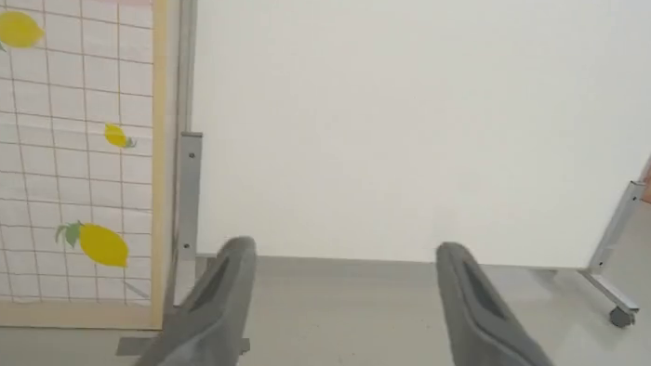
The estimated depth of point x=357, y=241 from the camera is 114 centimetres.
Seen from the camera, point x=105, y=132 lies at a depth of 74 centimetres.
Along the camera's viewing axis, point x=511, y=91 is 104 centimetres out.
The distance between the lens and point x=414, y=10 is 94 centimetres.
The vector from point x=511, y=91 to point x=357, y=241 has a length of 50 centimetres.
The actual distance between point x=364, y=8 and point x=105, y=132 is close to 53 centimetres.
